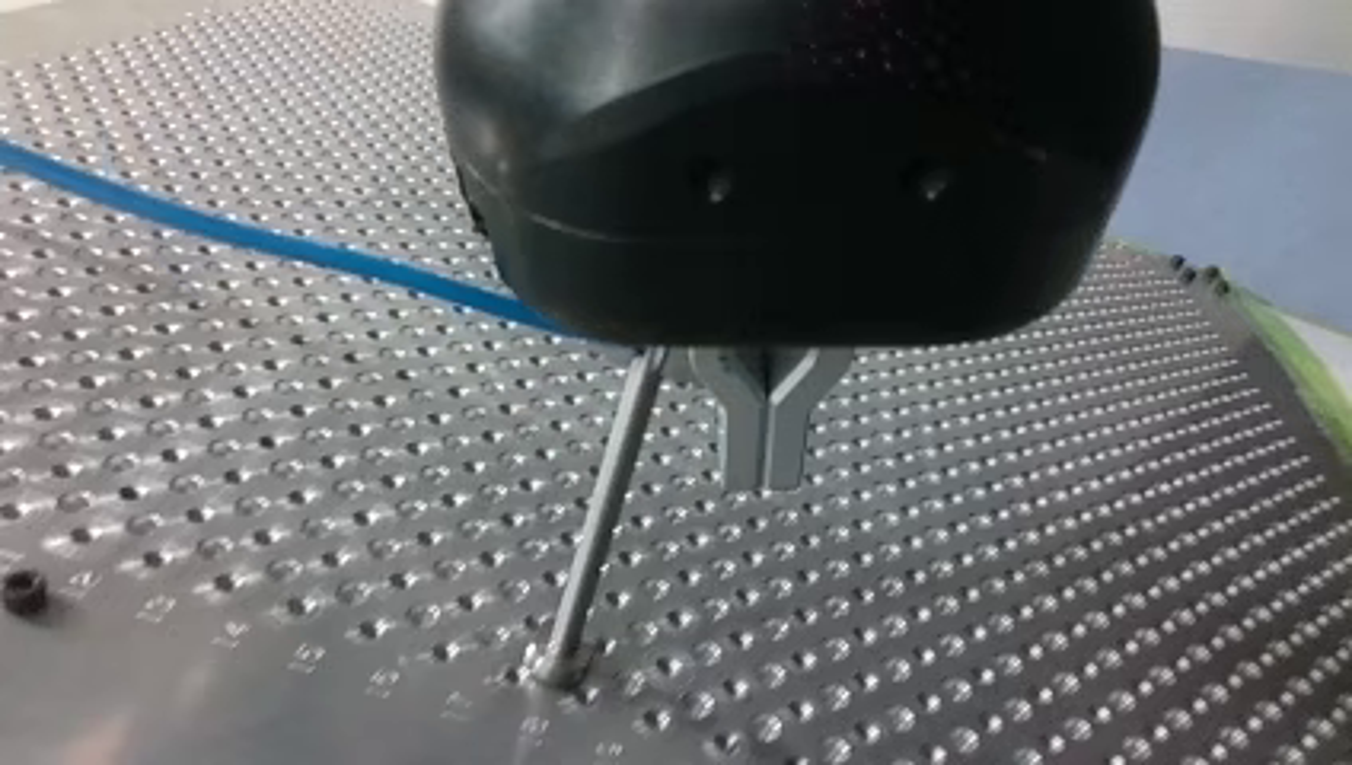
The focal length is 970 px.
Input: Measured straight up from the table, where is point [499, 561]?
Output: Point [499, 561] is 0.0 inches above the table.
